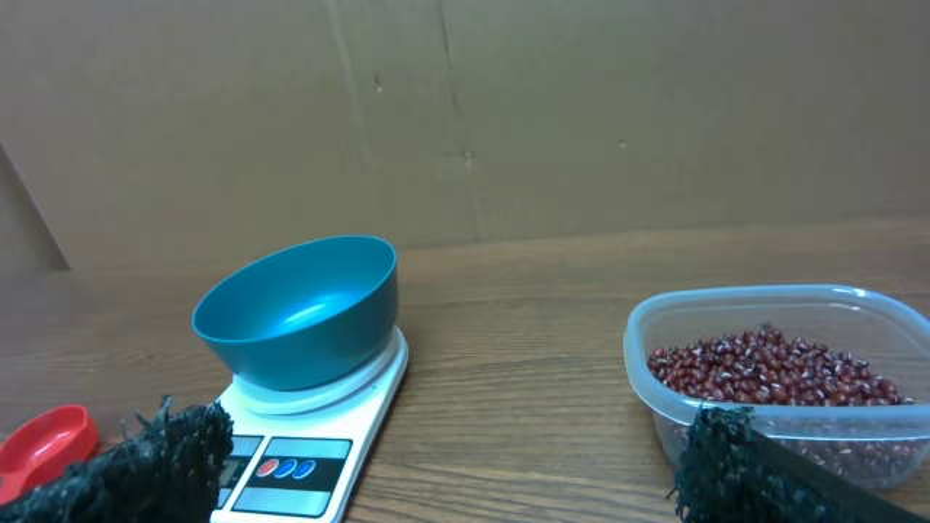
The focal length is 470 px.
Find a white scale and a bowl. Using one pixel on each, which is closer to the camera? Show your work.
White scale: at (305, 430), depth ~ 34.7 cm
Bowl: at (334, 285), depth ~ 47.0 cm
Compare the depths: 34.7 < 47.0
Answer: white scale
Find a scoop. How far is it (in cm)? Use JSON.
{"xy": [53, 442], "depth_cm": 40.0}
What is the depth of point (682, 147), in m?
0.549
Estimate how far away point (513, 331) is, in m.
0.451
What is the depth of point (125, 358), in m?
0.545
